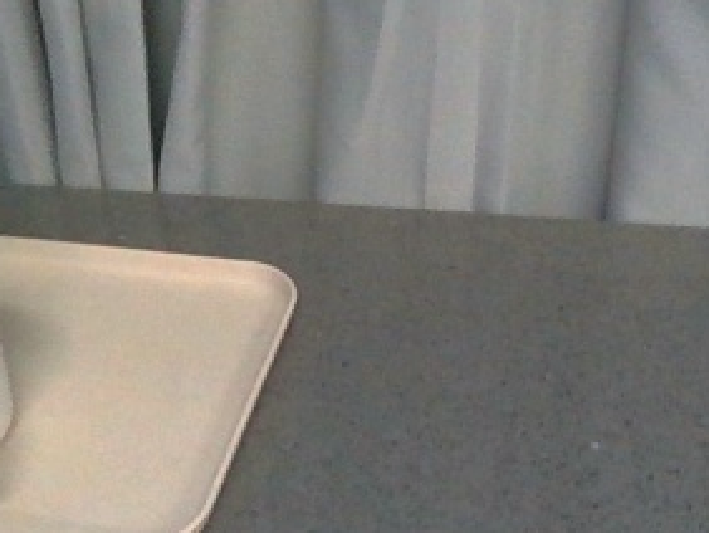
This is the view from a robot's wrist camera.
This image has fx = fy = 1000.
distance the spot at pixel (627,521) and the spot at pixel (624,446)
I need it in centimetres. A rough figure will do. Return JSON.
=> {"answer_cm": 5}
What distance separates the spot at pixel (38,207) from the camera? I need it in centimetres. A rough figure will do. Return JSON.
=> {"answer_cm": 69}
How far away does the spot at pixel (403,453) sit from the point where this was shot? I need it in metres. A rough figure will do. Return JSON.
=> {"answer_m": 0.47}
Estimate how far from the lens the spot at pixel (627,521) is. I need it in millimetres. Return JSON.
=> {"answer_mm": 431}
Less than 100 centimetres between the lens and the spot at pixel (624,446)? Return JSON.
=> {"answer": true}
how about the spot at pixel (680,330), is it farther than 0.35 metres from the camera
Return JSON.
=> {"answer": true}
